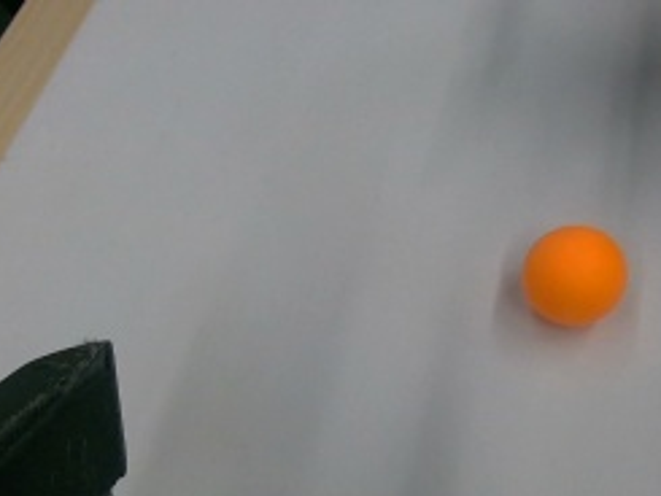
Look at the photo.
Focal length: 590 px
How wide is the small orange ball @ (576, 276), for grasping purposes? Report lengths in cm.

3.8 centimeters

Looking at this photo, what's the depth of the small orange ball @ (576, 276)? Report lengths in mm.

221 millimeters

